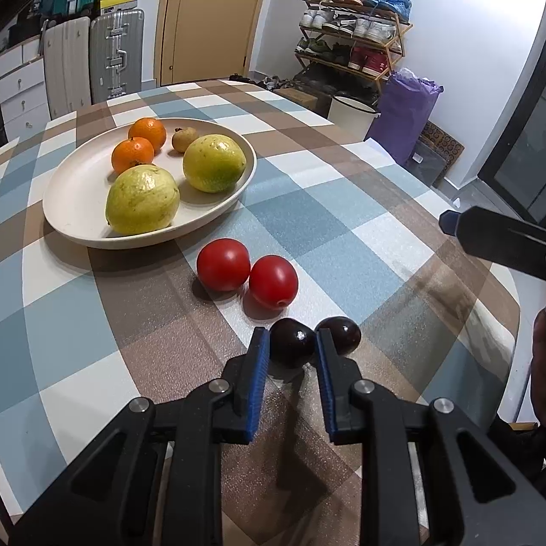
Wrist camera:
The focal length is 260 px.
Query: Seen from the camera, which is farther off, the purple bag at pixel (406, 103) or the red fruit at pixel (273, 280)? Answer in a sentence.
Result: Seen from the camera, of the purple bag at pixel (406, 103) and the red fruit at pixel (273, 280) the further one is the purple bag.
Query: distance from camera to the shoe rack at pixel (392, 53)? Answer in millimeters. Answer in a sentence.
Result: Looking through the camera, the shoe rack at pixel (392, 53) is about 1033 mm away.
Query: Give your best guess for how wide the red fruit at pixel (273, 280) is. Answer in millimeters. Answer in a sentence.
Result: To fit around the red fruit at pixel (273, 280), the fingers should spread 29 mm.
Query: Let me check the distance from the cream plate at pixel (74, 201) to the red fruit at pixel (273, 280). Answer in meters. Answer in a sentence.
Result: From the cream plate at pixel (74, 201) to the red fruit at pixel (273, 280) it is 0.192 m.
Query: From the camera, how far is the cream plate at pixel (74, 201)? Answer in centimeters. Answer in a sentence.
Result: The cream plate at pixel (74, 201) lies at roughly 16.5 cm from the camera.
